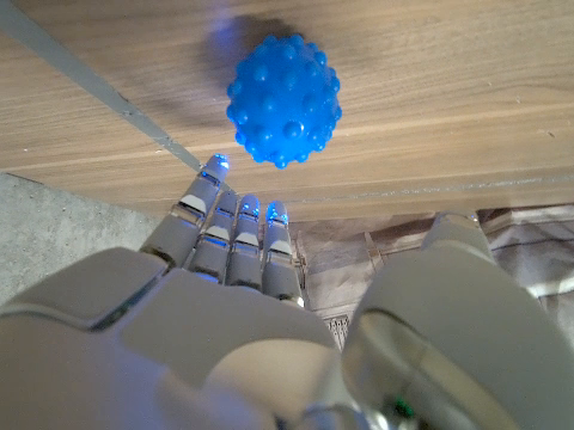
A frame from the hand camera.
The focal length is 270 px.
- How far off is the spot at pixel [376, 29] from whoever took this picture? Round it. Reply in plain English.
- About 6 in.
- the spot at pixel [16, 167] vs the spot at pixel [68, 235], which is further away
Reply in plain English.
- The spot at pixel [68, 235] sits farther back.
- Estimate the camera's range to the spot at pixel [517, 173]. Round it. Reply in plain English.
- Estimated at 17 in.
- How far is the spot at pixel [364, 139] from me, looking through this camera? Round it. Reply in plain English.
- 10 in, roughly.
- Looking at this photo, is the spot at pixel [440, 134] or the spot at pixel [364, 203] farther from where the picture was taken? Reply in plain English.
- The spot at pixel [364, 203] is the farther one.
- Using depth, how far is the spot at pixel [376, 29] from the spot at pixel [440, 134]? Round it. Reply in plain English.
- Somewhere around 6 in.
